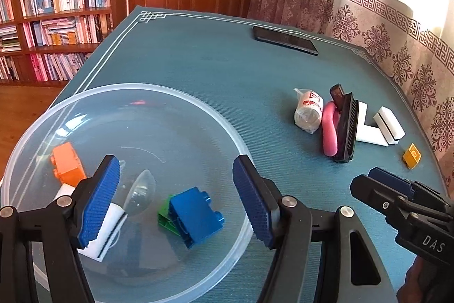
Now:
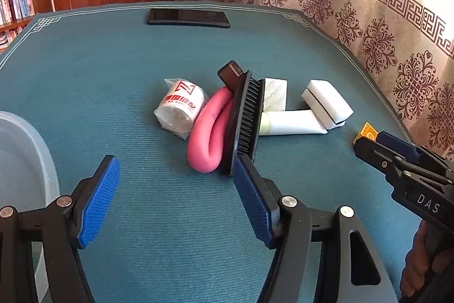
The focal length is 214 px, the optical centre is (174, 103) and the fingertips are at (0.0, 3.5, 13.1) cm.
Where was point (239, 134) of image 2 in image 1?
[348, 135]
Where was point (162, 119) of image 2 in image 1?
[300, 117]
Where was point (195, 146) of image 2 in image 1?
[329, 139]
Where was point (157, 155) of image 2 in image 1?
[294, 143]
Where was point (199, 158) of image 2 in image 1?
[332, 147]
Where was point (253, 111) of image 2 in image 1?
[354, 122]
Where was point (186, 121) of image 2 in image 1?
[317, 121]
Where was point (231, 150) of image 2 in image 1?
[344, 144]
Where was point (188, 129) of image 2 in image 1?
[316, 126]
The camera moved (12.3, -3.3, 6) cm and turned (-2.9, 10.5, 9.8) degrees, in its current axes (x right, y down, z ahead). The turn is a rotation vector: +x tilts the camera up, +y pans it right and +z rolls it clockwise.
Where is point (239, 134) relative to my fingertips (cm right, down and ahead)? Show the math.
Same point in image 1: (348, 135)
Lens distortion: too large to triangulate
Depth ≈ 17.3 cm
Right of the camera ≈ 5.4 cm
Down from the camera ≈ 2.6 cm
From the fingertips = (right, down, depth) - fingertips = (5.4, 2.6, 17.3) - (0.0, 3.5, 13.1) = (5.4, -0.9, 4.2) cm
Between the fingers? no
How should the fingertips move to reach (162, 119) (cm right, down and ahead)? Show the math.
Same point in image 1: (300, 117)
Lens distortion: too large to triangulate
Depth ≈ 19.9 cm
Right of the camera = (x - centre x) * depth / focal length = (162 - 174) * 19.9 / 214 = -1.1 cm
Down from the camera = (y - centre y) * depth / focal length = (119 - 103) * 19.9 / 214 = 1.5 cm
From the fingertips = (right, down, depth) - fingertips = (-1.1, 1.5, 19.9) - (0.0, 3.5, 13.1) = (-1.1, -2.0, 6.8) cm
Between the fingers? no
